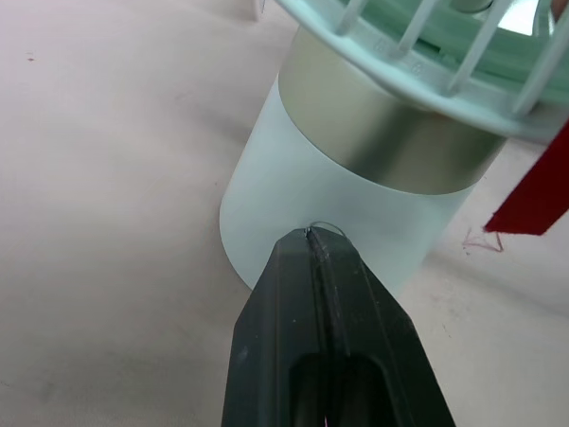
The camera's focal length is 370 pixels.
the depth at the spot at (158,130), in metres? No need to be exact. Looks like 0.17 m.
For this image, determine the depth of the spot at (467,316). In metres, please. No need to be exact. It's 0.15 m away.
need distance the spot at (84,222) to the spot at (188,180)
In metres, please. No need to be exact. About 0.04 m apart.
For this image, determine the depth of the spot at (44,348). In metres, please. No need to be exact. That's 0.11 m.
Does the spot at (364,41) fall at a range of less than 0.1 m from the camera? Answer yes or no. yes
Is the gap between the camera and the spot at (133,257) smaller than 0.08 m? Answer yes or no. no
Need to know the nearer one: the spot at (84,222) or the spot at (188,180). The spot at (84,222), by the look of it.
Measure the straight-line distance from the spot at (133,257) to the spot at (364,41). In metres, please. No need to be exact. The distance is about 0.10 m.
